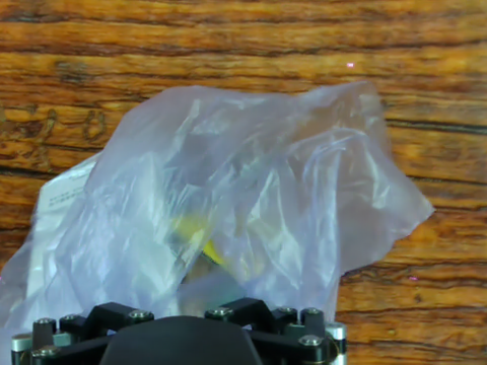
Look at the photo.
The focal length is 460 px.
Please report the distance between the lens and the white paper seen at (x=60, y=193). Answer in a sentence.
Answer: Relative to the camera, the white paper seen at (x=60, y=193) sits at a depth of 35.4 cm.
